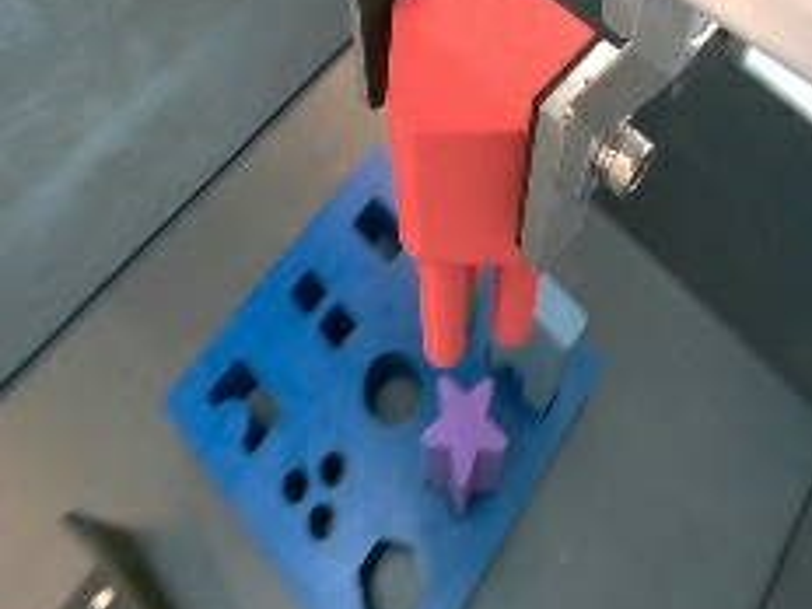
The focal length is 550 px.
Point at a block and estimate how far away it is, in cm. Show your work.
Position in the image: (463, 449)
Endpoints: (426, 434), (500, 455)
Span in pixels = √((500 − 426)² + (455 − 434)²) = 77 px
True span ≈ 4.0 cm
Distance = focal length × true span ÷ span in pixels = 550 × 4.0 ÷ 77 = 28.6 cm
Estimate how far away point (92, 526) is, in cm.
35.7
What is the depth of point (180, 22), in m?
0.49
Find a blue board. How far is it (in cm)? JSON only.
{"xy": [267, 442], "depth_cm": 38.1}
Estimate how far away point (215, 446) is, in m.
0.38
